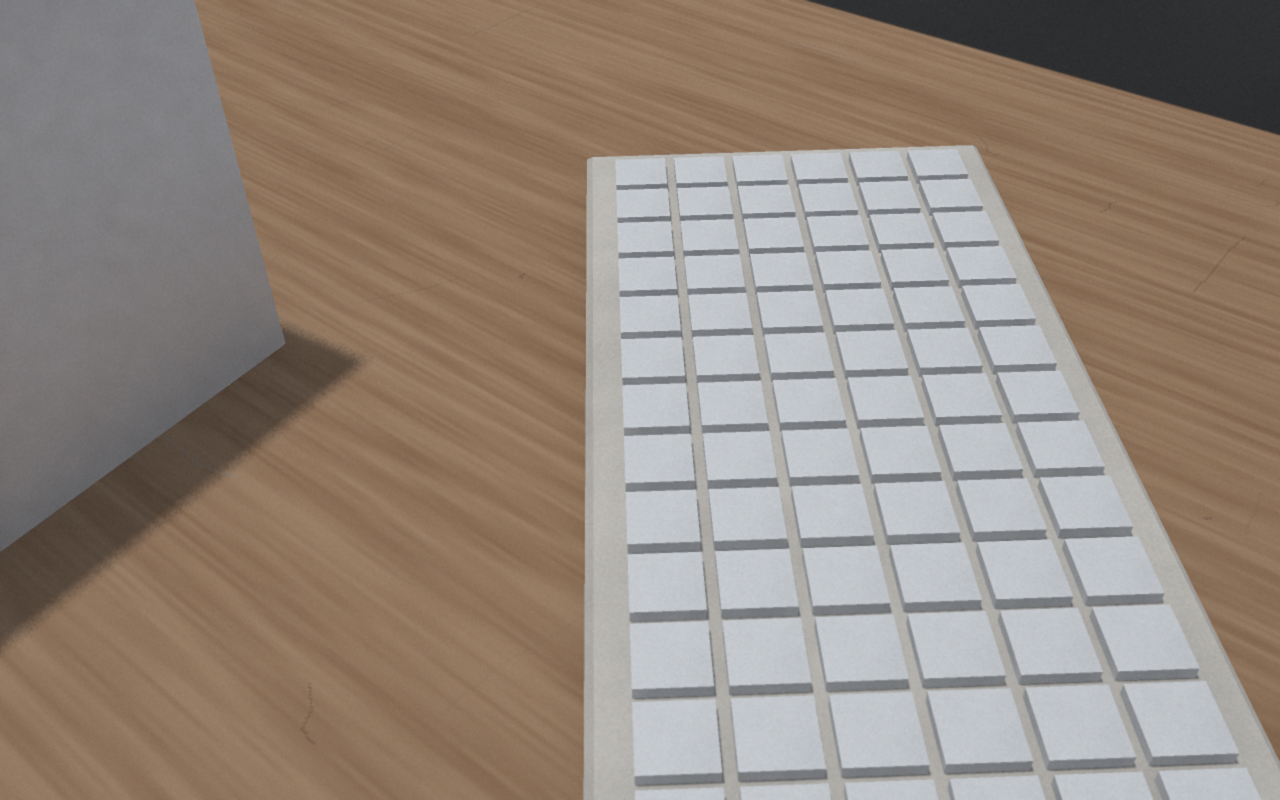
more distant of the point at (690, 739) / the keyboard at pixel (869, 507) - The keyboard at pixel (869, 507)
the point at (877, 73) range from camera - 472 millimeters
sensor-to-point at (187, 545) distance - 288 millimeters
